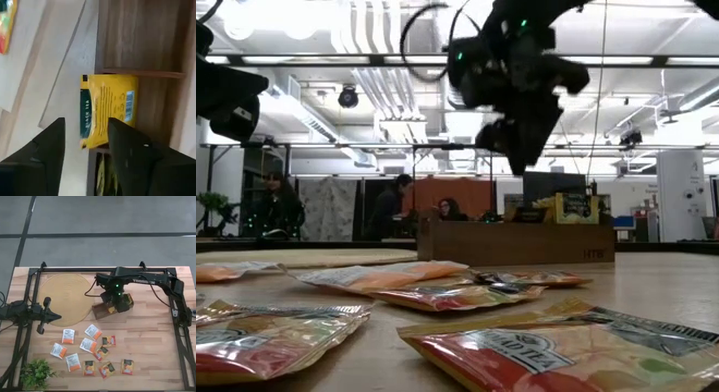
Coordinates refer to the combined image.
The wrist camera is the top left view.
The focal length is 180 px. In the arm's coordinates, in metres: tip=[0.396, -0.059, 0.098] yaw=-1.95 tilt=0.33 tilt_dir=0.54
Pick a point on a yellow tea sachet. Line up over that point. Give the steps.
Yellow tea sachet: at (109, 109)
Going straight down, the gripper lands at: (99, 111)
Error right in the image ≈ 0.007 m
Error up in the image ≈ -0.001 m
Image right, in the arm's axes = (cos(yaw), sin(yaw)) = (cos(-1.95), sin(-1.95)) = (-0.370, -0.929)
Image up, in the arm's axes = (-sin(yaw), cos(yaw)) = (0.929, -0.370)
Move = error right × image right + error up × image up = 0.007 × (-0.370, -0.929) + (-0.001) × (0.929, -0.370) = (-0.004, -0.006) m
Target = tip + move = (0.396, -0.059) + (-0.004, -0.006) = (0.392, -0.065) m
Distance to move = √((-0.004)² + (-0.006)²) = 0.007 m
Already lined up (within 0.02 m)? 0.007 < 0.02, so yes
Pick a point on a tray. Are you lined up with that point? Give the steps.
Tray: at (145, 37)
Going straight down, the gripper lands at: (99, 111)
Error right in the image ≈ 0.039 m
Error up in the image ≈ 0.067 m
Image right, in the arm's axes = (cos(yaw), sin(yaw)) = (cos(-1.95), sin(-1.95)) = (-0.370, -0.929)
Image up, in the arm's axes = (-sin(yaw), cos(yaw)) = (0.929, -0.370)
Move = error right × image right + error up × image up = 0.039 × (-0.370, -0.929) + 0.067 × (0.929, -0.370) = (0.048, -0.061) m
Target = tip + move = (0.396, -0.059) + (0.048, -0.061) = (0.444, -0.120) m
Distance to move = √(0.048² + (-0.061)²) = 0.078 m
Lined up (within 0.02 m)? 0.078 ≥ 0.02, so no
